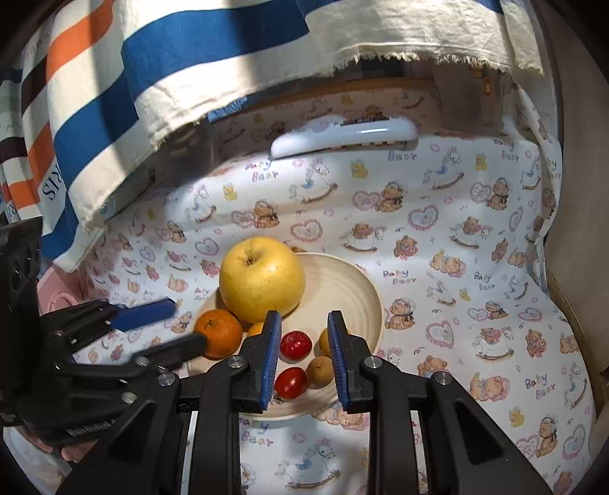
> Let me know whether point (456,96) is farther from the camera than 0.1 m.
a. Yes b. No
a.
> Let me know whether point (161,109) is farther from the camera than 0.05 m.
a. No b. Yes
b.
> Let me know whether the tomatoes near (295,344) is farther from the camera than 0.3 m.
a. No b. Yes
a.
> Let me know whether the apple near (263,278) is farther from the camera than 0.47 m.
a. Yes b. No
b.
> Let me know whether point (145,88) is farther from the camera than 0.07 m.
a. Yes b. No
a.
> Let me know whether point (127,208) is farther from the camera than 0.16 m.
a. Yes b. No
a.
